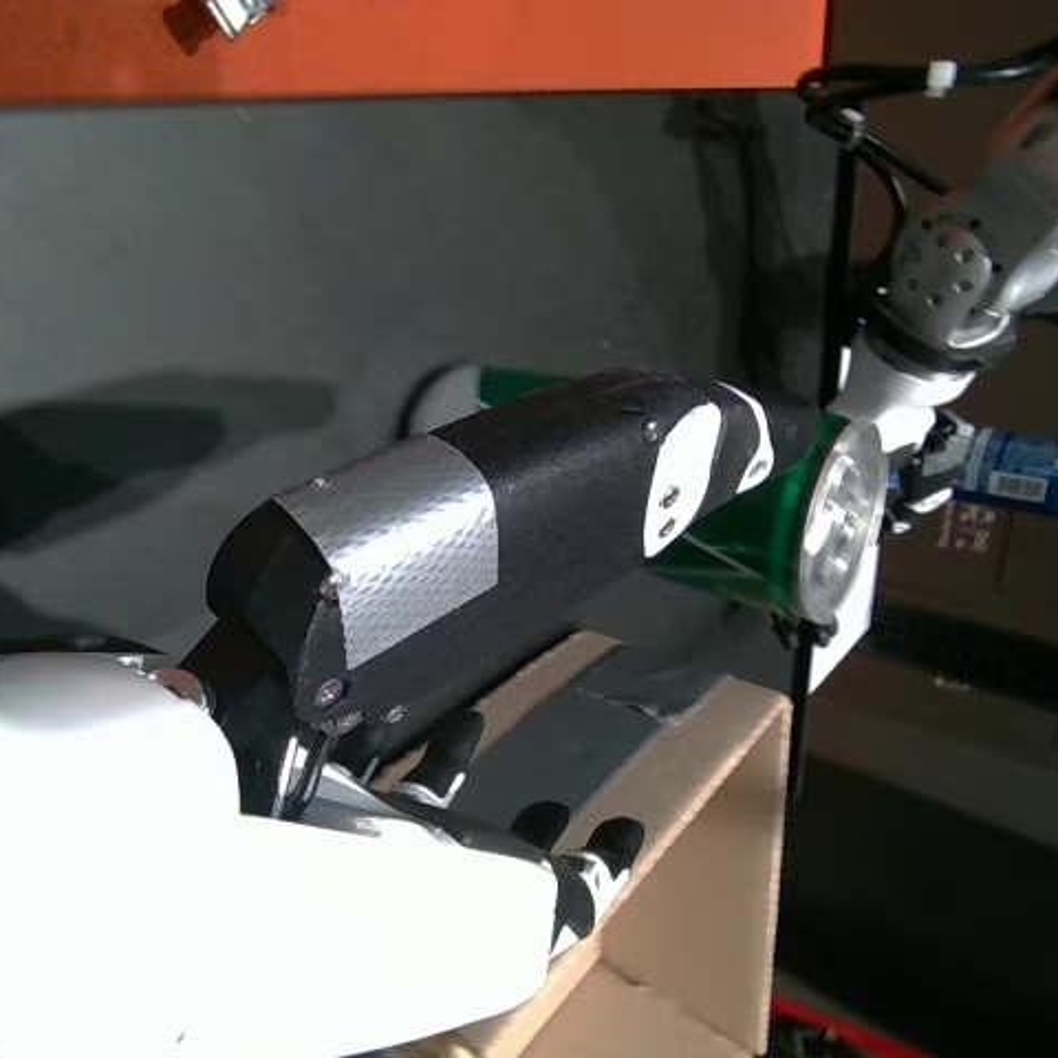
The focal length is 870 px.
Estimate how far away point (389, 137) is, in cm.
24.1
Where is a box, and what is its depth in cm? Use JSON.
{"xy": [673, 975], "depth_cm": 42.1}
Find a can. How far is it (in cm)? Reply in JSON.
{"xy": [1021, 472], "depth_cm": 54.4}
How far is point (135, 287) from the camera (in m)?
0.197
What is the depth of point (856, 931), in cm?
259.9
